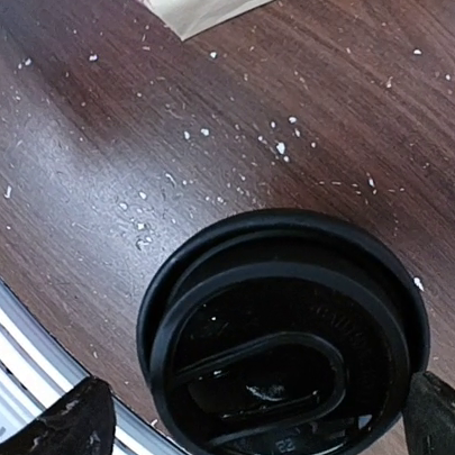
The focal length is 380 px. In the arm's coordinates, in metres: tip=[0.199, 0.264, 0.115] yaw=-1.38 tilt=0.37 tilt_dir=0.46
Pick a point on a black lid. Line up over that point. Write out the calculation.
Black lid: at (283, 331)
Going straight down, the gripper lands at: (259, 397)
Offset right in the picture ~ 0.007 m
Offset up in the picture ~ 0.022 m
Picture right, in the arm's axes = (cos(yaw), sin(yaw)) = (cos(-1.38), sin(-1.38)) = (0.190, -0.982)
Picture up, in the arm's axes = (-sin(yaw), cos(yaw)) = (0.982, 0.190)
Move = offset right * picture right + offset up * picture up = 0.007 * (0.190, -0.982) + 0.022 * (0.982, 0.190) = (0.023, -0.003) m
Target = tip + move = (0.199, 0.264) + (0.023, -0.003) = (0.222, 0.261) m
Length of the move = sqrt(0.023**2 + (-0.003)**2) = 0.023 m
Already lined up (within 0.02 m)? 0.023 >= 0.02, so no
